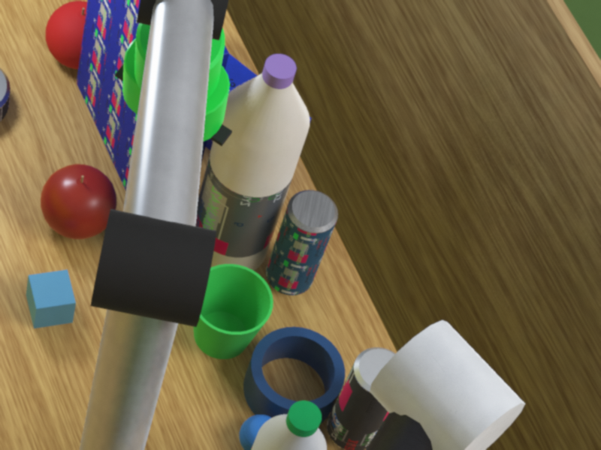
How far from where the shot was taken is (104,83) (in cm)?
177.1

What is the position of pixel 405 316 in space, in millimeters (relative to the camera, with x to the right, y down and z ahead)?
(156, 137, 2420)

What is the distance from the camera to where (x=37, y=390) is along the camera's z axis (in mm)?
1648

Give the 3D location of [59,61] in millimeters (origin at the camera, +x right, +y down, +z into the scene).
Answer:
(-274, -187, 1853)

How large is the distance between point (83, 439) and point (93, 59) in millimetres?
740

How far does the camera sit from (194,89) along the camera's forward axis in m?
1.09

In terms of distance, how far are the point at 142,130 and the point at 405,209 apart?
130.9 centimetres

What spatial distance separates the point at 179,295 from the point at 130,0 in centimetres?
74.3

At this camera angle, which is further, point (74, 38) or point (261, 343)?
point (74, 38)

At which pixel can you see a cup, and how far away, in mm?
[232,310], 1733 mm

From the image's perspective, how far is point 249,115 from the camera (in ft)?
5.13

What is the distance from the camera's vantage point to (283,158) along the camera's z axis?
1595 millimetres

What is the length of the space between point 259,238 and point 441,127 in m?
0.53

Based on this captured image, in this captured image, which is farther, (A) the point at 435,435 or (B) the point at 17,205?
(B) the point at 17,205

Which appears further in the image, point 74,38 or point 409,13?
point 409,13

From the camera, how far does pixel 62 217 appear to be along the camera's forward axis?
1703 millimetres

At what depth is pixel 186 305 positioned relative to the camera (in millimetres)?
941

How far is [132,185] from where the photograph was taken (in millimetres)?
1004
